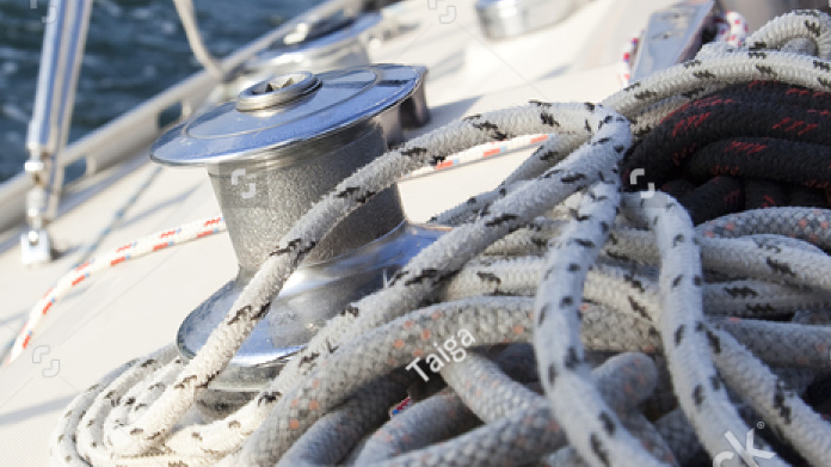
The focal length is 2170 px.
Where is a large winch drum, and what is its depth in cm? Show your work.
Position in the image: (287, 184)
Opposite edges: (244, 388), (337, 69)
Size in the image = √((337 - 244)² + (388 - 69)²) = 332 px
Actual size ≈ 17.0 cm
Distance = focal length × actual size / size in the image = 2170 × 17.0 / 332 = 111.1 cm
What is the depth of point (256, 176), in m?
1.097
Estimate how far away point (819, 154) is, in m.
1.074
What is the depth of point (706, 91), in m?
1.110
